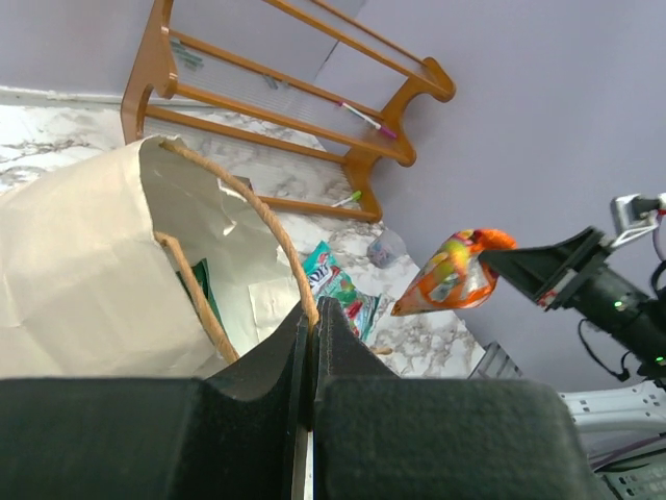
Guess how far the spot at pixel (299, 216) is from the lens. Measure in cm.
76.3 cm
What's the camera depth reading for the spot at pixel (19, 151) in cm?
50.4 cm
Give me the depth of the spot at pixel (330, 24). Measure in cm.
62.0 cm
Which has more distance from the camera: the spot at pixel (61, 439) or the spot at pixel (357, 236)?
The spot at pixel (357, 236)
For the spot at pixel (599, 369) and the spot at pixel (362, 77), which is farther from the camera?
The spot at pixel (362, 77)
